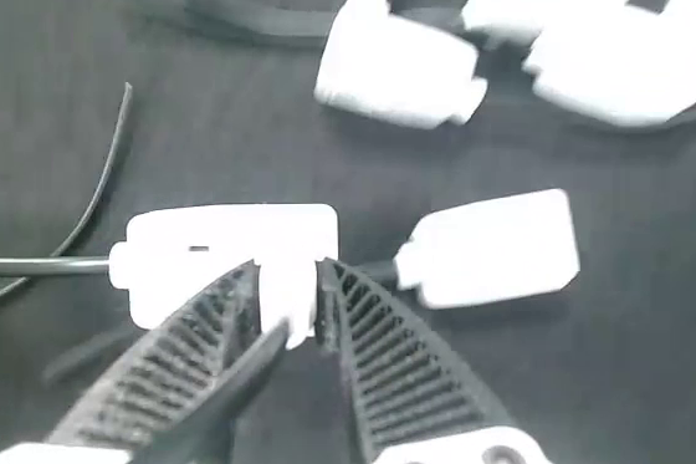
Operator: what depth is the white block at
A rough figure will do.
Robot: about 0.19 m
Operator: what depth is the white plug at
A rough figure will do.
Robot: about 0.14 m
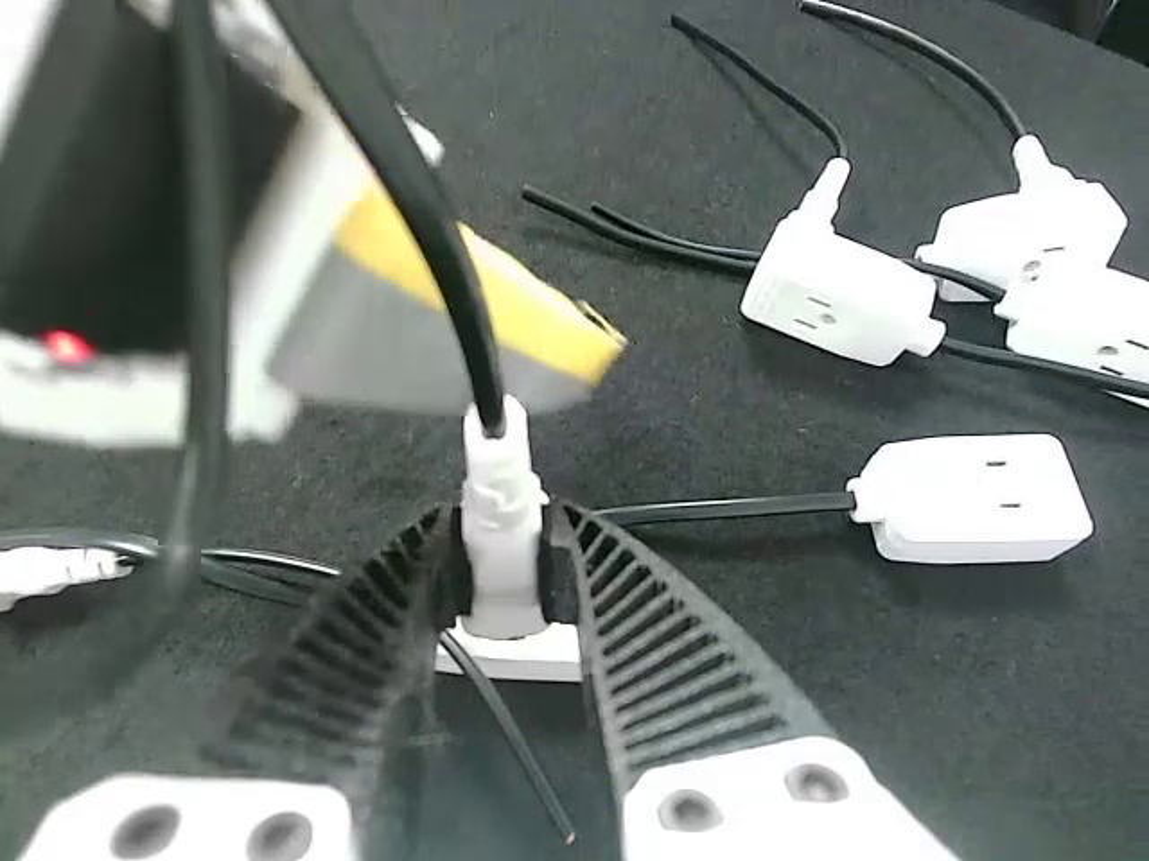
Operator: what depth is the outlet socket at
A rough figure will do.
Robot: about 0.20 m
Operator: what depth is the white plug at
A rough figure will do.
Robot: about 0.12 m
